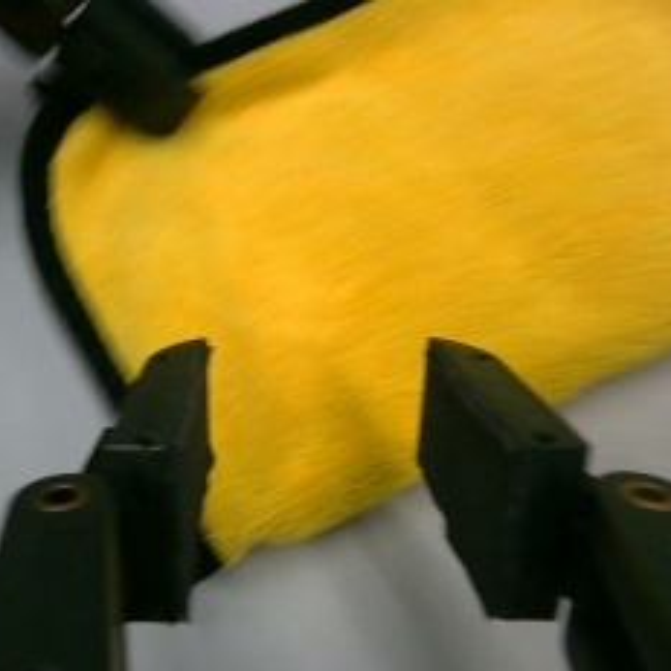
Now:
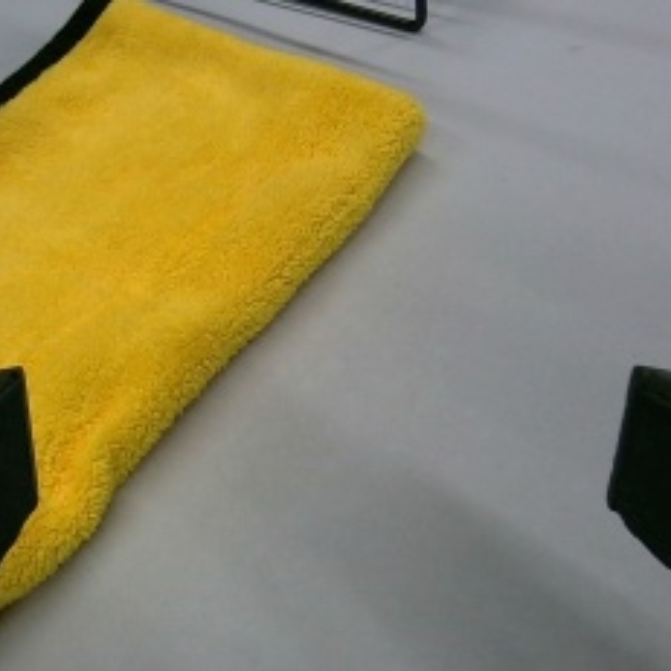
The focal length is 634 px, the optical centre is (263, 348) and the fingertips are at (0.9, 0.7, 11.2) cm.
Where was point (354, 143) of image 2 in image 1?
out of view
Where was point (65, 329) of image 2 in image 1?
[416, 278]
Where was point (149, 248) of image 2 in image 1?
[535, 219]
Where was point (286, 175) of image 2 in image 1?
out of view
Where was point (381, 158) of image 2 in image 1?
out of view
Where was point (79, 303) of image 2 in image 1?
[438, 252]
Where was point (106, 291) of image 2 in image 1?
[471, 250]
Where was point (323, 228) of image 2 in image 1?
out of view
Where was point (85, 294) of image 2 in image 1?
[447, 244]
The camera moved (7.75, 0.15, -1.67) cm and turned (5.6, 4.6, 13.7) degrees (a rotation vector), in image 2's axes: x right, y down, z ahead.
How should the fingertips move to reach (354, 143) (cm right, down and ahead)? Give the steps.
Same point in image 1: out of view, so can't triangulate
Estimated depth ≈ 18.8 cm
Right of the camera = (x - centre x) × depth / focal length = (354 - 263) × 18.8 / 634 = 2.7 cm
Down from the camera = (y - centre y) × depth / focal length = (143 - 348) × 18.8 / 634 = -6.1 cm
Offset = (right, down, depth) - fingertips = (2.7, -6.1, 18.8) - (0.9, 0.7, 11.2) = (1.8, -6.8, 7.6) cm
Between the fingers? no
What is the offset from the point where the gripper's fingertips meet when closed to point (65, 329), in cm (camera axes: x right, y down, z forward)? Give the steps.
Same point in image 1: (416, 278)
Lens distortion: small
Without the rotation = (416, 278) rotated by (-5.6, -4.6, -13.7) degrees = (349, 313)
Shift in x = 349 - 65 = 284 px
Pixels from centre = 349 - 263 = 86 px
Depth = (focal length × move right - pixels from centre × move ahead) / shift = (634 × 7.75 - 86 × (-1.67)) / 284 = (4913.5 - (-143.62)) / 284 = 5057.12 / 284 = 17.8 cm
Right of the camera = (x - centre x) × depth / focal length = (65 - 263) × 17.8 / 634 = -5.6 cm
Down from the camera = (y - centre y) × depth / focal length = (329 - 348) × 17.8 / 634 = -0.5 cm
Offset = (right, down, depth) - fingertips = (-5.6, -0.5, 17.8) - (0.9, 0.7, 11.2) = (-6.5, -1.2, 6.6) cm
Between the fingers? no
